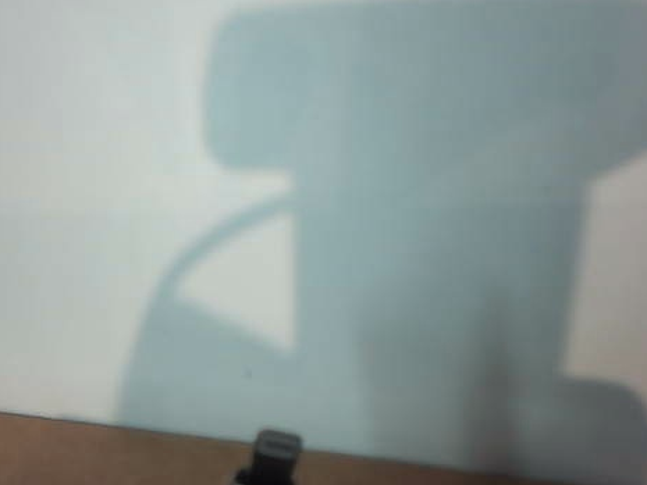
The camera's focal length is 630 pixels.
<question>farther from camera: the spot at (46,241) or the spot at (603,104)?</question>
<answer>For the spot at (46,241) versus the spot at (603,104), the deeper object is the spot at (46,241).</answer>
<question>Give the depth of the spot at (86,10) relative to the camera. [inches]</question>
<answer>The range from the camera to the spot at (86,10) is 5.1 inches.</answer>
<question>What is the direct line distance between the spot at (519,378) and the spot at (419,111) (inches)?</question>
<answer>Straight-line distance, the spot at (519,378) to the spot at (419,111): 2.3 inches.</answer>
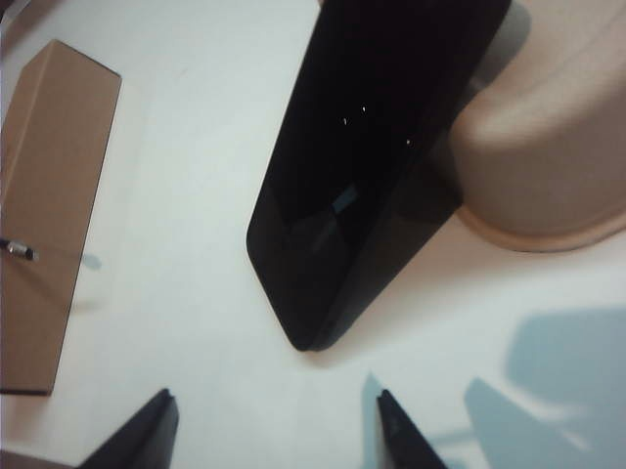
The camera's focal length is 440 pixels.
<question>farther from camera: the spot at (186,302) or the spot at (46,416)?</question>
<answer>For the spot at (186,302) versus the spot at (46,416), the deeper object is the spot at (46,416).</answer>
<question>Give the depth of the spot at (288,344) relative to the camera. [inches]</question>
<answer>The range from the camera to the spot at (288,344) is 8.5 inches.</answer>
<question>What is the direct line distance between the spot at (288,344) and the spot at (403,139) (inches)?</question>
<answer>Straight-line distance, the spot at (288,344) to the spot at (403,139): 4.7 inches.</answer>
